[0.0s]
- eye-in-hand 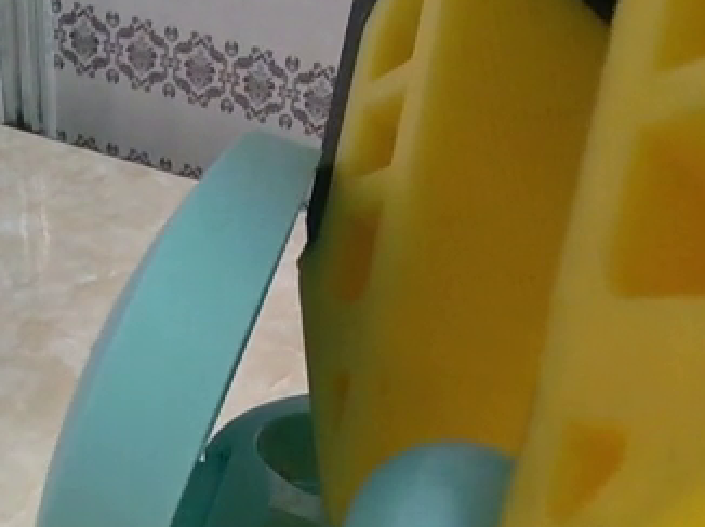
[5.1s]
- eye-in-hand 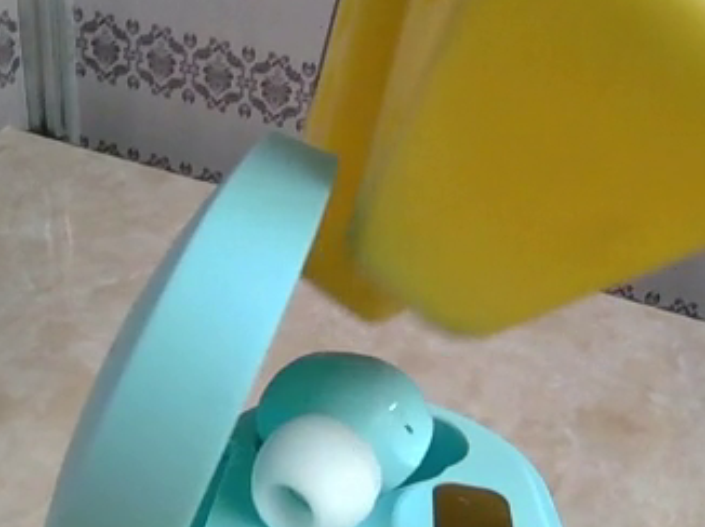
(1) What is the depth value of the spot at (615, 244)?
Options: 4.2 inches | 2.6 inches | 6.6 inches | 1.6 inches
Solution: 2.6 inches
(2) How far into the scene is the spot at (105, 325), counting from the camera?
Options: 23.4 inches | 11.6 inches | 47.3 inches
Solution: 23.4 inches
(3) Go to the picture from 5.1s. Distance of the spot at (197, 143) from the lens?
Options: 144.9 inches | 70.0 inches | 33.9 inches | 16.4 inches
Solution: 33.9 inches
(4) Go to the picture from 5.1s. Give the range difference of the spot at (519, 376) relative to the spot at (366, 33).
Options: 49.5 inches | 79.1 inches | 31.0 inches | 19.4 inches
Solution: 19.4 inches
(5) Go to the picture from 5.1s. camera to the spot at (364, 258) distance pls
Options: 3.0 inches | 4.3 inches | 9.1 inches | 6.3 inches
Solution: 3.0 inches
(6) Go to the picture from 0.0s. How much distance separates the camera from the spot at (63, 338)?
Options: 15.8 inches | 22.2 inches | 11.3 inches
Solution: 22.2 inches
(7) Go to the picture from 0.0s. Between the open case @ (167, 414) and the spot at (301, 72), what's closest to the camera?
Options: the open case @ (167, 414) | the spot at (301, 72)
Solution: the open case @ (167, 414)
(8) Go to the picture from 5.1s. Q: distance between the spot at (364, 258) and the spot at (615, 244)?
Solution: 0.8 inches.
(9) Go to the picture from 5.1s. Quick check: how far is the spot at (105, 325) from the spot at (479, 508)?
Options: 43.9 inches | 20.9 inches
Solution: 20.9 inches
